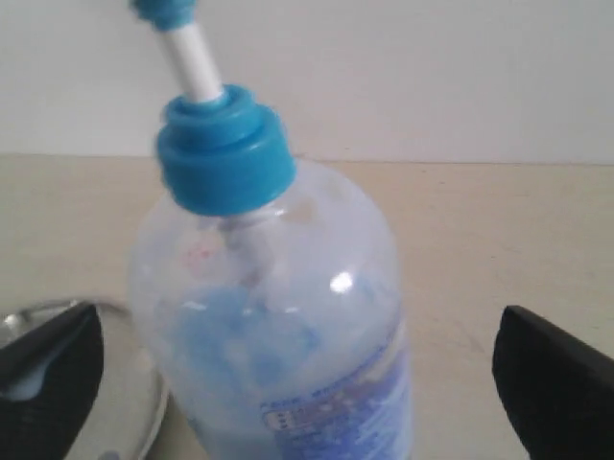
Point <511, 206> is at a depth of 39.0 centimeters.
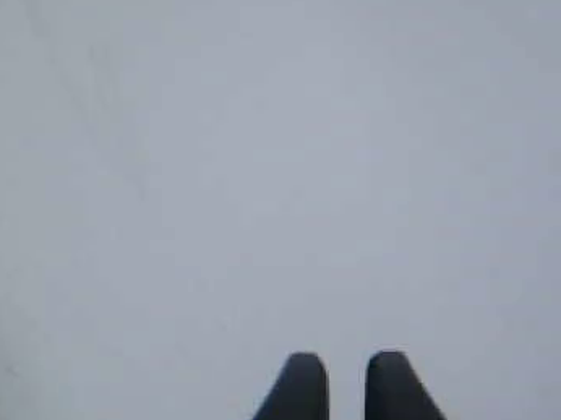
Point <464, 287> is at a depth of 33.0 centimeters.
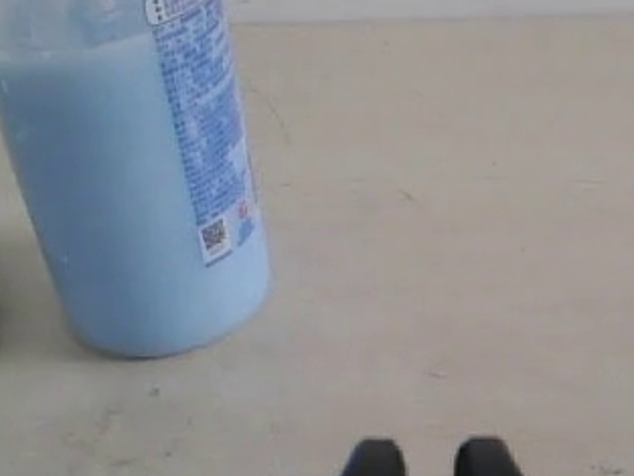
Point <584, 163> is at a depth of 48.4 centimeters.
